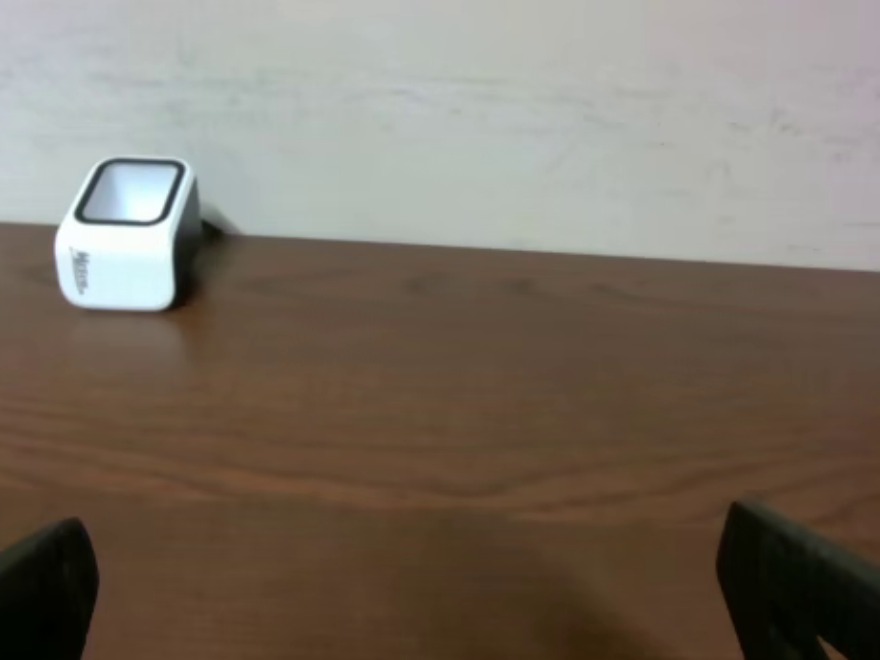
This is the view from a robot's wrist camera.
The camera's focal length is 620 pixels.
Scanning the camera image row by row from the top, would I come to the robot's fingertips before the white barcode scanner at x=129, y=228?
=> no
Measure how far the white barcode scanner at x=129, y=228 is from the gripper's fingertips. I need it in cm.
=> 42.8
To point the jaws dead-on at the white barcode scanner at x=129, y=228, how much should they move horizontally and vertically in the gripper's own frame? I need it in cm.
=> 19.8 left / 4.2 down
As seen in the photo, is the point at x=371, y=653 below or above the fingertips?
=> below
